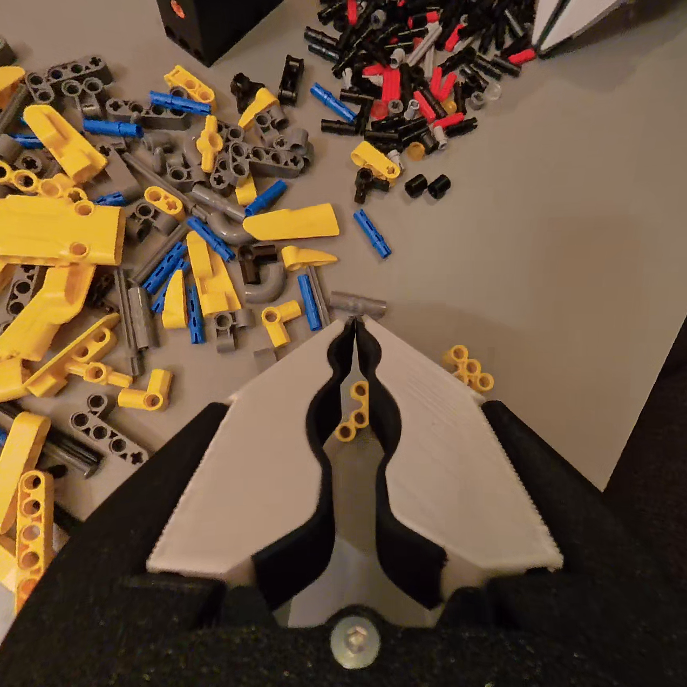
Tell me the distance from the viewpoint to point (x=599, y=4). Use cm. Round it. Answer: Depth: 21 centimetres.
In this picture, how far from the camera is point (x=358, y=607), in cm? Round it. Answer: 15 centimetres or so.
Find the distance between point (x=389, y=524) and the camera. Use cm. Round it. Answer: Somewhere near 7 centimetres.
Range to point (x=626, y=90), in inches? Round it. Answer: 9 inches or so.
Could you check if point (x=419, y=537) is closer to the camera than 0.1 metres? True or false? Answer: True.
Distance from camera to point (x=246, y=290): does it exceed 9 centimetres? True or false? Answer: True.
